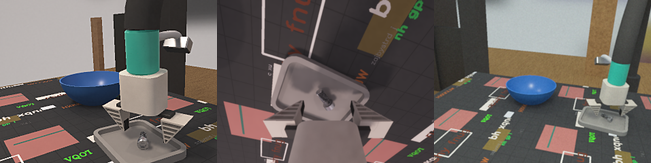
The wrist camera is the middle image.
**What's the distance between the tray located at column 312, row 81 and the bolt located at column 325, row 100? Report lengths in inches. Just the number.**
1.4

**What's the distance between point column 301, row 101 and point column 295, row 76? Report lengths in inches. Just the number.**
1.6

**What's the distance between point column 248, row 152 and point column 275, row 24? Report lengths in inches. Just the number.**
13.8

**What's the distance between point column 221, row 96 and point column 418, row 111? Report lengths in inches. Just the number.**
14.3

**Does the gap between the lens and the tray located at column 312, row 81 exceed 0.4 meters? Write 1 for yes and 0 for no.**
0

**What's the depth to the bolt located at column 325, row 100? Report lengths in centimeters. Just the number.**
16.7

